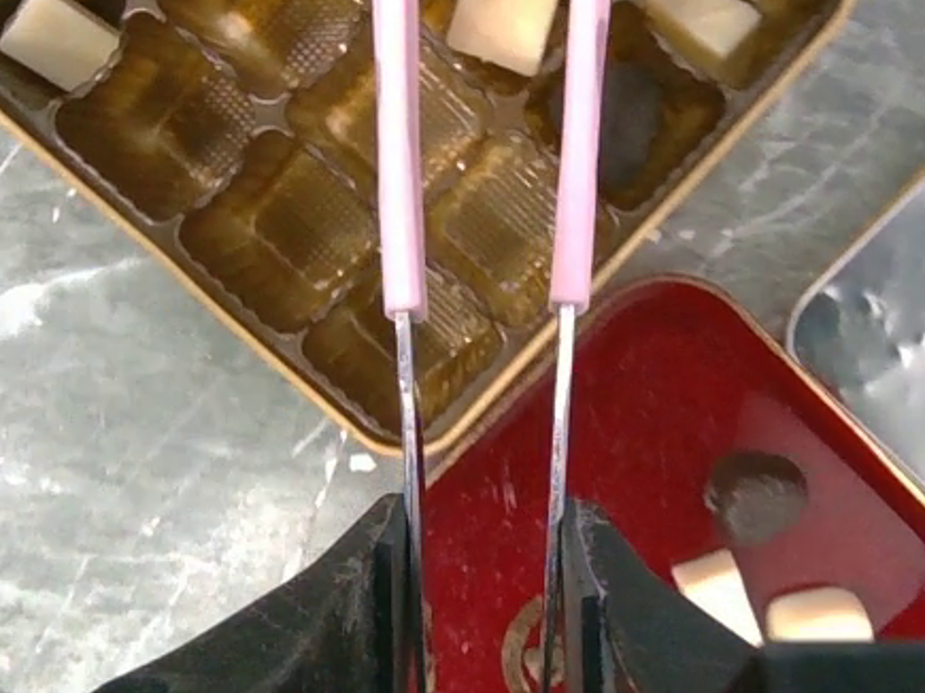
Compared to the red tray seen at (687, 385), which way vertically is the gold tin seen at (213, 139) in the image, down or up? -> up
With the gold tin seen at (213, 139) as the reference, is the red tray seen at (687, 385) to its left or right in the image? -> right
